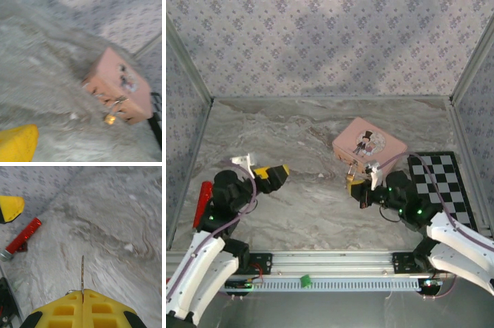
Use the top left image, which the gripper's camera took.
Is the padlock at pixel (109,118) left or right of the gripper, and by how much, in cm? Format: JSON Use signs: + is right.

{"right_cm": 2.1}

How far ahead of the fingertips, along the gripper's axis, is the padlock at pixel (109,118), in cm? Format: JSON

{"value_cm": 23.6}

